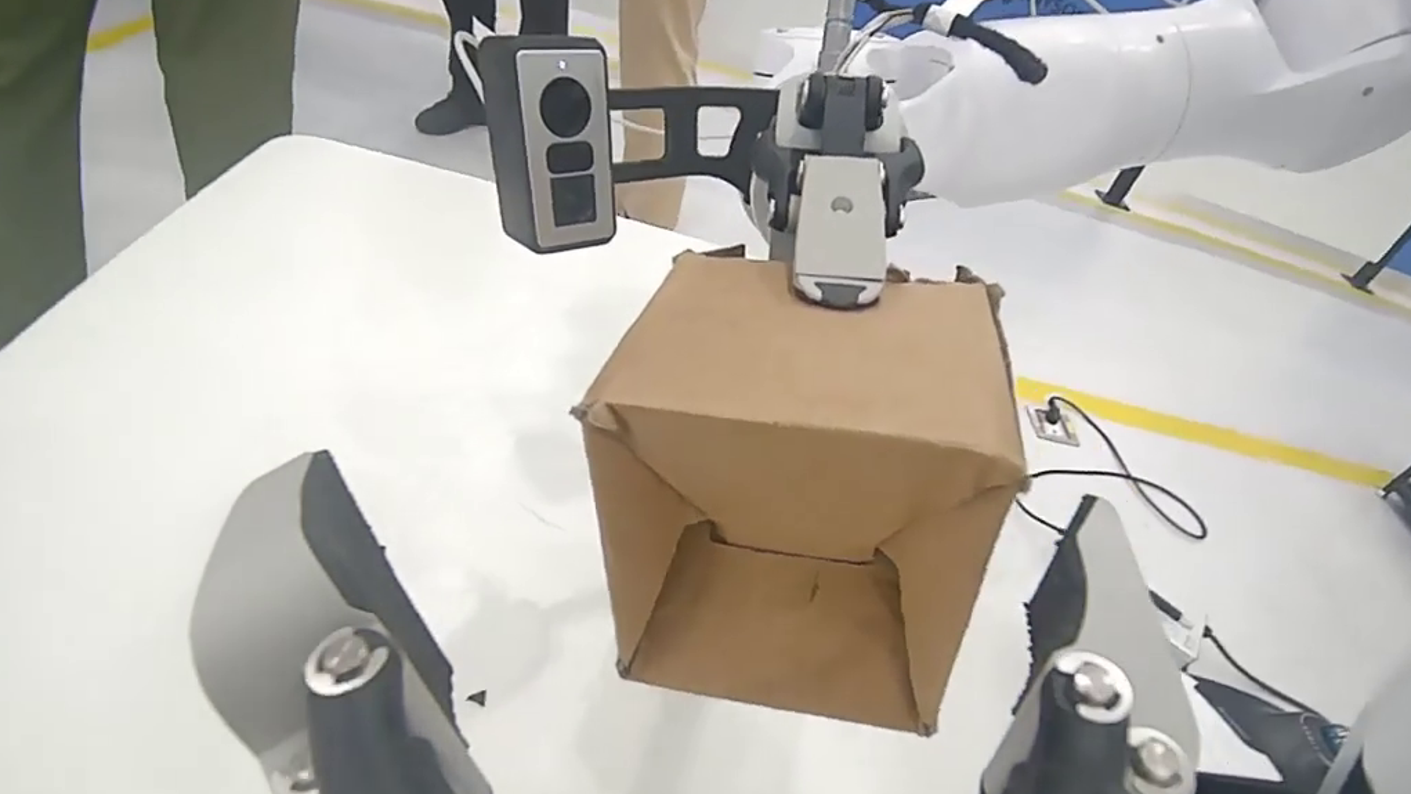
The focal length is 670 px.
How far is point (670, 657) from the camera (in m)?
0.16
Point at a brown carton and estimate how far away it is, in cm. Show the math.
Location: (806, 480)
Edges: (585, 442), (1006, 515)
Apparent size = √((1006 - 585)² + (515 - 442)²) = 427 px
True size ≈ 7.5 cm
Depth = focal length × true size / apparent size = 670 × 7.5 / 427 = 11.8 cm
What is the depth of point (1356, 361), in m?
2.45
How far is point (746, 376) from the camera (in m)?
0.12
